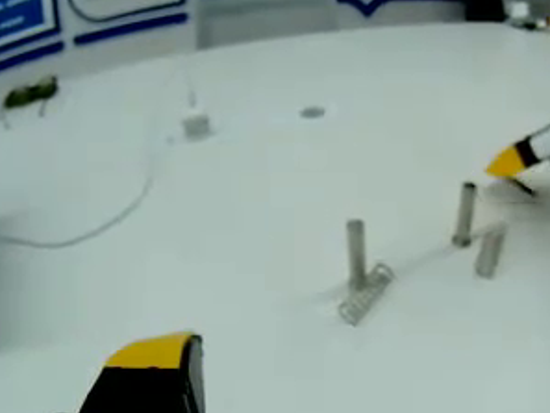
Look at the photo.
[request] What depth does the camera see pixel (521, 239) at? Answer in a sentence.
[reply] Pixel (521, 239) is at a depth of 289mm.
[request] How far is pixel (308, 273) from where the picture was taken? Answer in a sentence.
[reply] The estimated depth of pixel (308, 273) from the camera is 308mm.
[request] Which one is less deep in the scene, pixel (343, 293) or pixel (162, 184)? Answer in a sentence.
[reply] Weighing pixel (343, 293) against pixel (162, 184) for camera distance, the nearer is pixel (343, 293).
